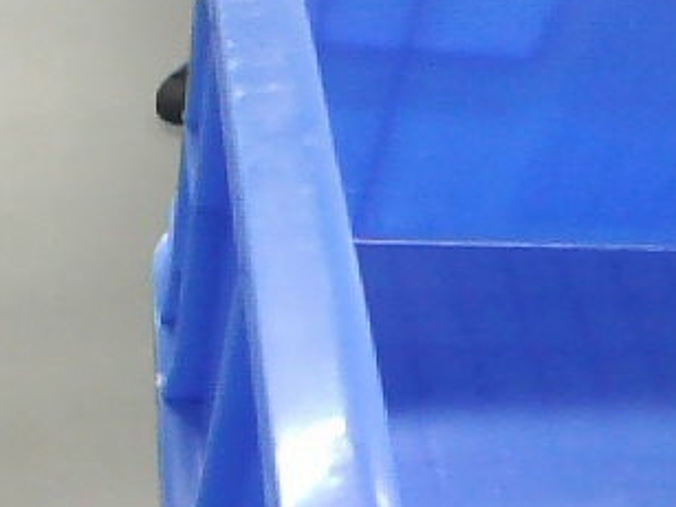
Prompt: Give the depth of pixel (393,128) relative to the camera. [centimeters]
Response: 33.6 cm.

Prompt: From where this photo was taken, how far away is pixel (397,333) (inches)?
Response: 14.8 in.

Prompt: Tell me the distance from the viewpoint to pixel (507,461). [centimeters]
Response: 32.9 cm.

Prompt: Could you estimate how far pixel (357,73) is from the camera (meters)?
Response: 0.317 m.

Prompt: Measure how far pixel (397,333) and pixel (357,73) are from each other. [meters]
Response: 0.100 m.

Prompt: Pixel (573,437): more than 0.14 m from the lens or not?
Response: Yes.

